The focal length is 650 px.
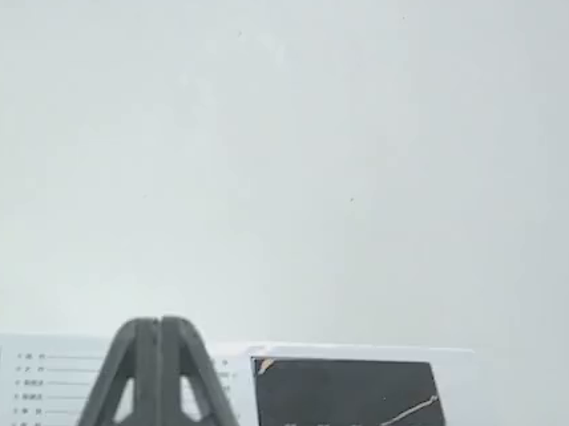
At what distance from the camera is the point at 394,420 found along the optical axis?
0.518 metres

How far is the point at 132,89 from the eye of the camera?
2.946 feet

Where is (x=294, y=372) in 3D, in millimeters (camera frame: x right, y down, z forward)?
(7, 127, 515)

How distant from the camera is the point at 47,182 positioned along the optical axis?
2.684 feet

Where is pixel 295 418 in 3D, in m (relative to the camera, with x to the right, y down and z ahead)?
(0.008, 0.159, 0.496)

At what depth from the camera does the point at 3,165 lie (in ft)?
2.657

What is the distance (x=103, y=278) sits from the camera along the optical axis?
2.588ft

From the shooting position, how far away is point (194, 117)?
90.6 centimetres

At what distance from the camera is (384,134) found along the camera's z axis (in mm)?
978

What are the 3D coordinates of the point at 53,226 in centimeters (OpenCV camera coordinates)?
(-29.5, 1.5, 80.0)

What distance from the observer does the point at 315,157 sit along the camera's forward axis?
92.9 cm

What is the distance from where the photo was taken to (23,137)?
827mm
